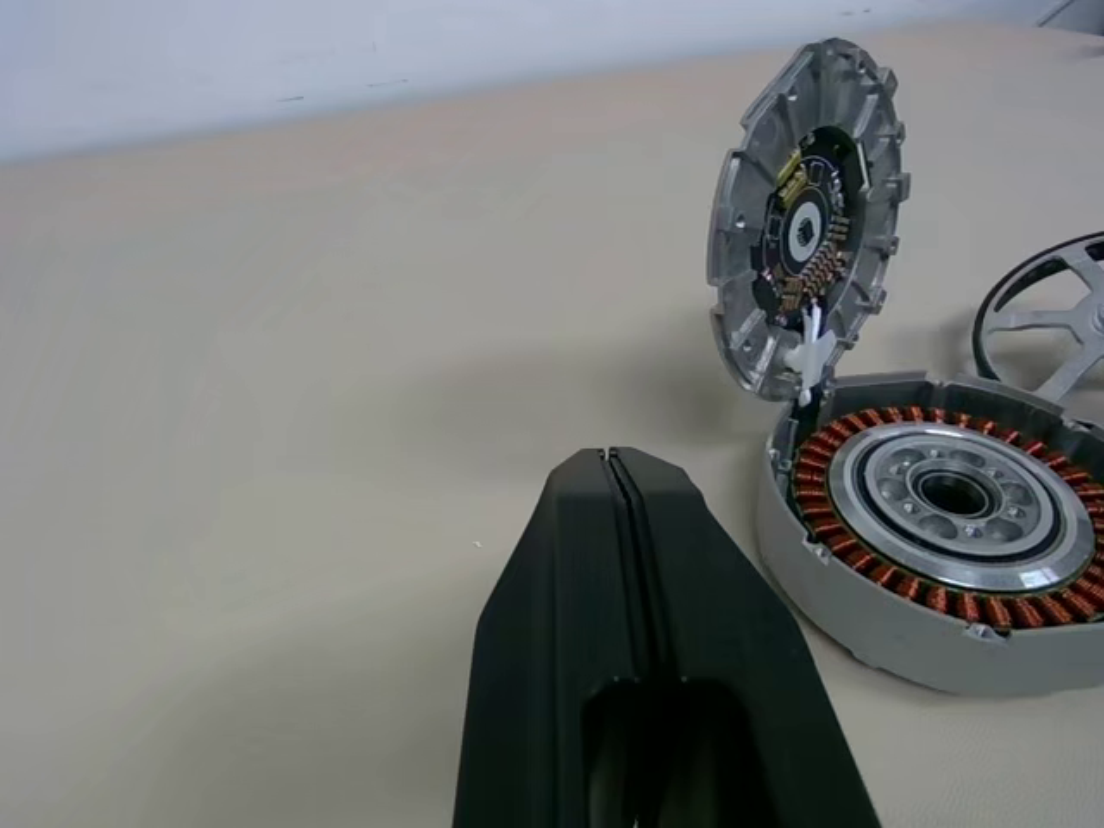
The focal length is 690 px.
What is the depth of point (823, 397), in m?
0.20
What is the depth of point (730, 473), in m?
0.22
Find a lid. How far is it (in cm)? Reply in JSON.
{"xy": [815, 185], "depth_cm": 18.1}
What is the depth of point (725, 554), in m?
0.07
